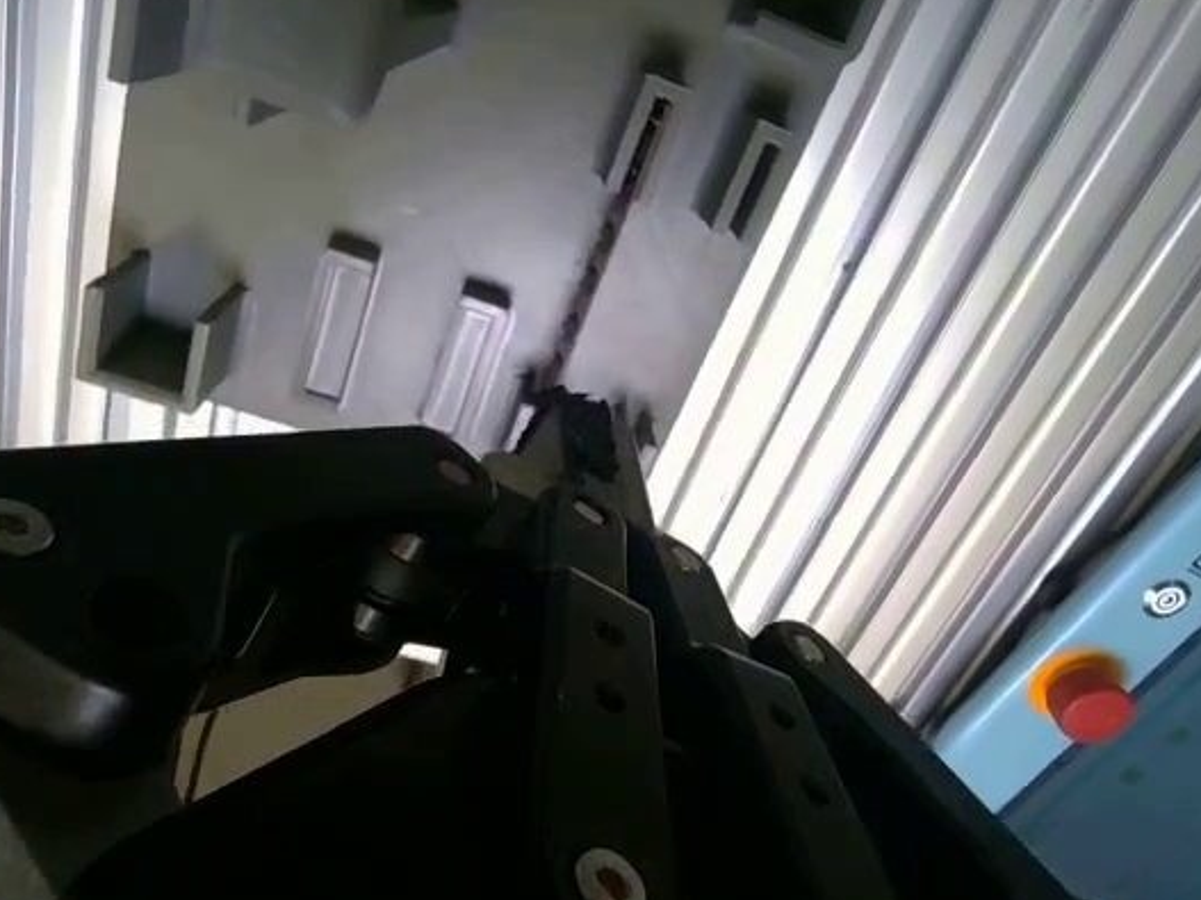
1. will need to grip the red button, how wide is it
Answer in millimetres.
I'd put it at 30 millimetres.
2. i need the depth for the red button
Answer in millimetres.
348 millimetres from the camera.
